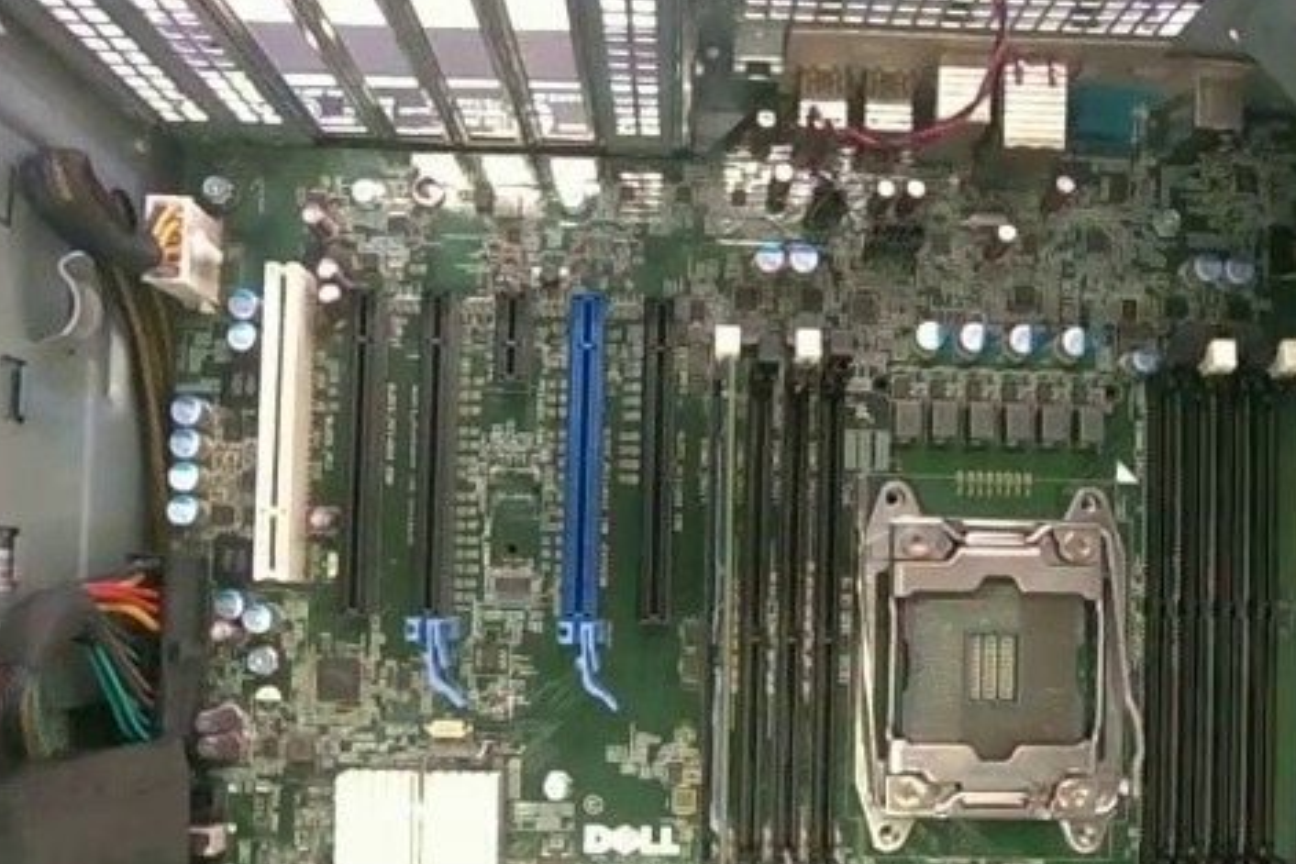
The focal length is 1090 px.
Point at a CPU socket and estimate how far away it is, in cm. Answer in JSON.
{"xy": [994, 681], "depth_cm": 30.8}
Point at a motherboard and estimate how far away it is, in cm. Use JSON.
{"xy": [700, 540], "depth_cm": 30.9}
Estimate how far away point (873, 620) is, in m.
0.308
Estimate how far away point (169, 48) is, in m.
0.255
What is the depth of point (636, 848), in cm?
30.6
